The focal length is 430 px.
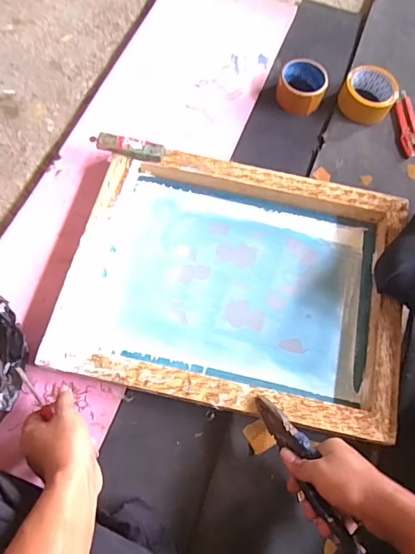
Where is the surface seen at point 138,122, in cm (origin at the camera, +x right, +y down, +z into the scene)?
(-11.9, -26.6, 74.3)

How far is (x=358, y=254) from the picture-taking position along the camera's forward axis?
2.219 feet

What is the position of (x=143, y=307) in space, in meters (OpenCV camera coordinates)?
(-0.093, 0.045, 0.621)

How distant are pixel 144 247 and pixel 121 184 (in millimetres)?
105

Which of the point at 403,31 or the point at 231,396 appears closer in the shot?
the point at 231,396

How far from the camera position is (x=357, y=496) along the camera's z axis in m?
0.43

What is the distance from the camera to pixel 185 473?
0.55m

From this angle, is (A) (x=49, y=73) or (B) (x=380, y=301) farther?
(A) (x=49, y=73)

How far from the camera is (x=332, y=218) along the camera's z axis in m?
0.69

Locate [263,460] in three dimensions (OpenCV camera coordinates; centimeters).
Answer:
(7.4, 24.2, 56.7)

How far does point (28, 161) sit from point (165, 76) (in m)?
0.29

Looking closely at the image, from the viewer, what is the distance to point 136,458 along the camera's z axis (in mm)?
558

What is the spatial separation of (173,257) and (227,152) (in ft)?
0.71

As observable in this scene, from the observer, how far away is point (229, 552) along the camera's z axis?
515 millimetres

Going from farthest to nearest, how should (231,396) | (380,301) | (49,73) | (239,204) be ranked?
1. (49,73)
2. (239,204)
3. (380,301)
4. (231,396)

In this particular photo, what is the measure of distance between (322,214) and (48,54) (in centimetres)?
59.5

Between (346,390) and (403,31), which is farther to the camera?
(403,31)

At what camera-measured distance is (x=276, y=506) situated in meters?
0.55

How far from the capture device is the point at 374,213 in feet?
2.19

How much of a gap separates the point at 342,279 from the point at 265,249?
12.5 centimetres

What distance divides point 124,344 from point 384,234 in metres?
0.43

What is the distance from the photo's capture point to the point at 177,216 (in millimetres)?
684

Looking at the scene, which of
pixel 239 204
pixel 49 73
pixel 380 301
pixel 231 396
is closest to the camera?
pixel 231 396
